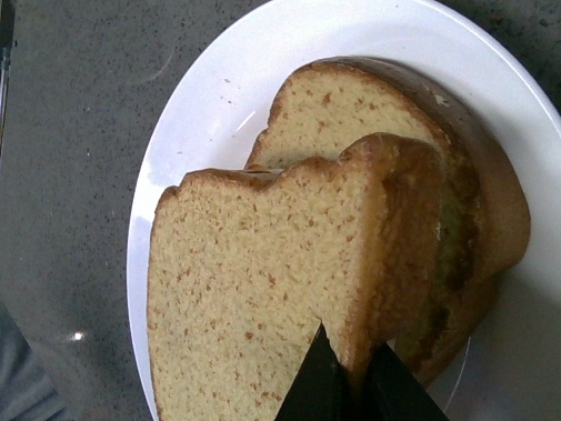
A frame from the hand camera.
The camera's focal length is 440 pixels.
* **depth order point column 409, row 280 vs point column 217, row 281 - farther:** Point column 217, row 281
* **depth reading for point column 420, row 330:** 4in
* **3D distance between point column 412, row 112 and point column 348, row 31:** 2in
